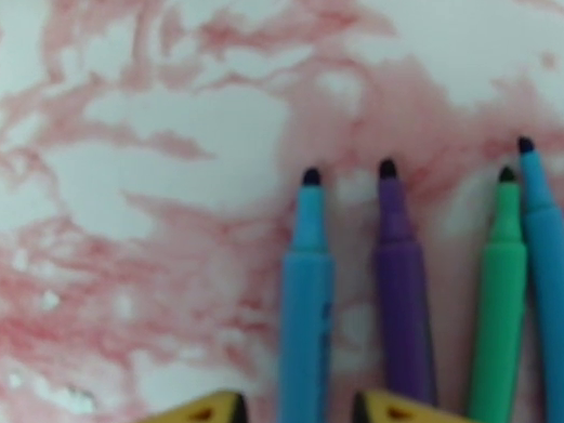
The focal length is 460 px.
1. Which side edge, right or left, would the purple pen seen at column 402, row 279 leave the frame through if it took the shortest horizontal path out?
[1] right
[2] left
[1] right
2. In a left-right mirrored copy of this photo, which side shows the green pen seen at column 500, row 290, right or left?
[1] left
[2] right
[1] left
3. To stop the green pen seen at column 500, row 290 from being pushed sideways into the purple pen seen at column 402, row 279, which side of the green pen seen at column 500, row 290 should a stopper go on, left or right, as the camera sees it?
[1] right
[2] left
[2] left
